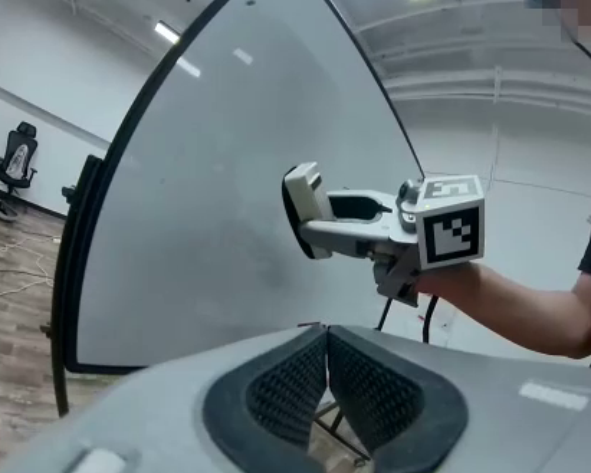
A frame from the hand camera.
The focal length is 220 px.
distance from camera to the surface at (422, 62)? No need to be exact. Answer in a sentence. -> The camera is 1780 mm from the surface at (422, 62).
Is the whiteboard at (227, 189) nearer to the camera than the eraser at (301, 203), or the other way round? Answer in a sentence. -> The eraser sits closer.
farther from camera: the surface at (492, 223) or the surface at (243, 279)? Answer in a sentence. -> The surface at (492, 223) is the more distant one.
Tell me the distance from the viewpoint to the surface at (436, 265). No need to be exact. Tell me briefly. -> 177 mm.
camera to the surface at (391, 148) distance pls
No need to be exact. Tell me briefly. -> Estimated at 808 mm.
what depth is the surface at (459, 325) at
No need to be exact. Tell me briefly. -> 1373 mm from the camera.
